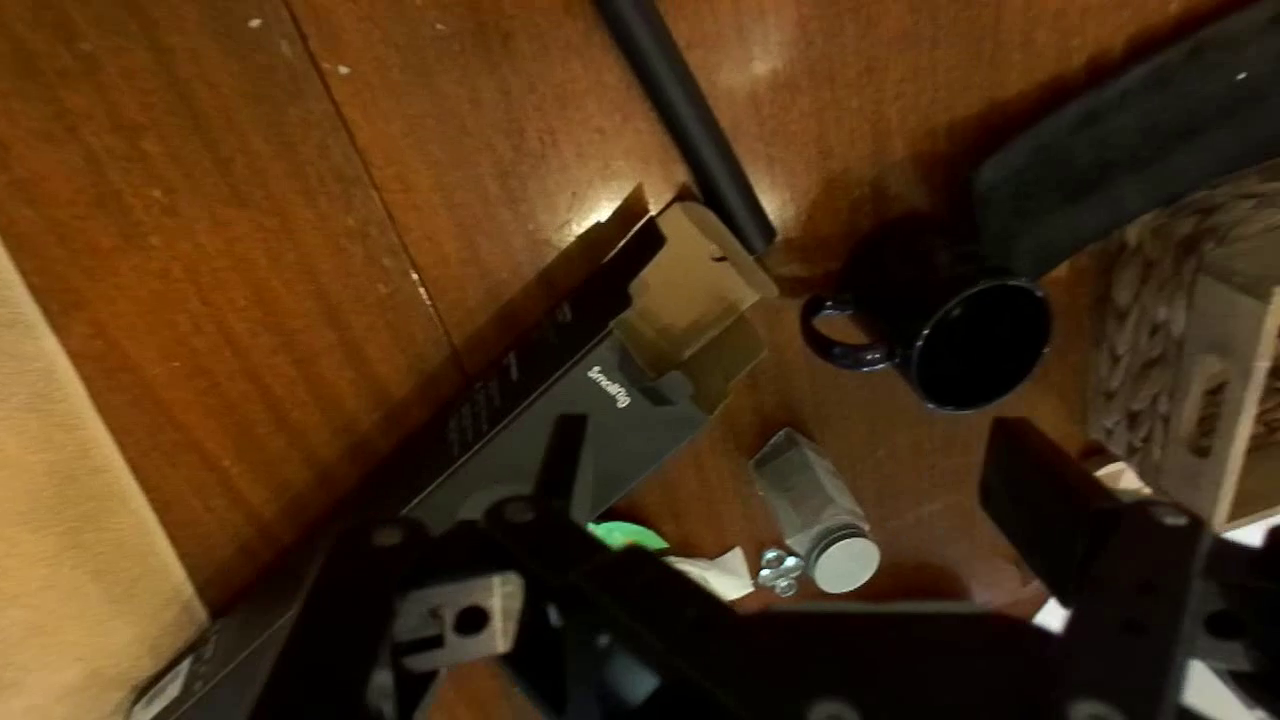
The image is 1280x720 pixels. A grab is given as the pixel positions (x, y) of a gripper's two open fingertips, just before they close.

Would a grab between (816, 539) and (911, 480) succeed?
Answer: No

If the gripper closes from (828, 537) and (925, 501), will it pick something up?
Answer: No

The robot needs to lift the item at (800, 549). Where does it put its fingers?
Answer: [[778, 556], [876, 502]]

